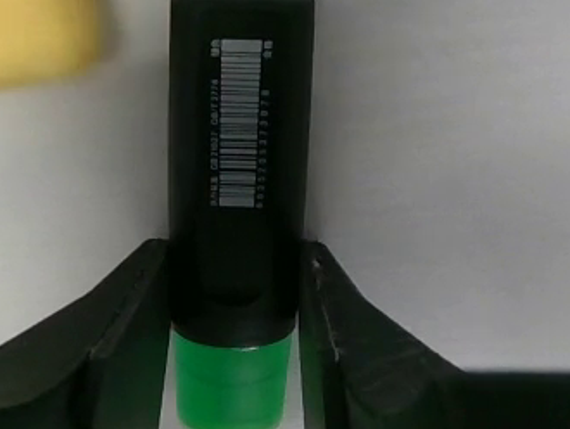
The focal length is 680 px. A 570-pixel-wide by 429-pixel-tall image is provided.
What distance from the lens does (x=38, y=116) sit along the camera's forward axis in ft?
0.443

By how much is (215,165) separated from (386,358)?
52mm

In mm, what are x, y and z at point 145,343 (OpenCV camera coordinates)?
(-23, 21, 110)

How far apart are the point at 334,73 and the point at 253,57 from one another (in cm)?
2.1

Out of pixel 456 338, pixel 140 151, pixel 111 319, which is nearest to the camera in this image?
pixel 111 319

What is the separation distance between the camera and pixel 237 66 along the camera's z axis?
115mm

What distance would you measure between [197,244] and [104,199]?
3.0 centimetres

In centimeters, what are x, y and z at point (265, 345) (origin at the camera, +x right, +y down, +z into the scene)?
(-0.4, 2.7, 14.0)

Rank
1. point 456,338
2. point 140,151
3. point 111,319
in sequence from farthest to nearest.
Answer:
point 456,338 → point 140,151 → point 111,319

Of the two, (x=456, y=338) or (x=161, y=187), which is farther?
(x=456, y=338)

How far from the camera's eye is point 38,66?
0.368 ft

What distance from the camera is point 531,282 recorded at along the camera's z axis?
0.528ft

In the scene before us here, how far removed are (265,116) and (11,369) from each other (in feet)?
0.199

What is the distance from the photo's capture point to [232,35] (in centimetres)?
11.3

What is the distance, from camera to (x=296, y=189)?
128 mm

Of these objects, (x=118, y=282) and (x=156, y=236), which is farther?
(x=156, y=236)

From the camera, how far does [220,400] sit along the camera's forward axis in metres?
0.145

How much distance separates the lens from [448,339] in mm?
172

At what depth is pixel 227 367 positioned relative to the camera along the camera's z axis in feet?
0.460

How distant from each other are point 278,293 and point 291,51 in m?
0.049

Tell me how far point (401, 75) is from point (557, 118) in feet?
0.108

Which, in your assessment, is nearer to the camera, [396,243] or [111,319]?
[111,319]

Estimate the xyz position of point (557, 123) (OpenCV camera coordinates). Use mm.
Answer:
(54, -18, 136)
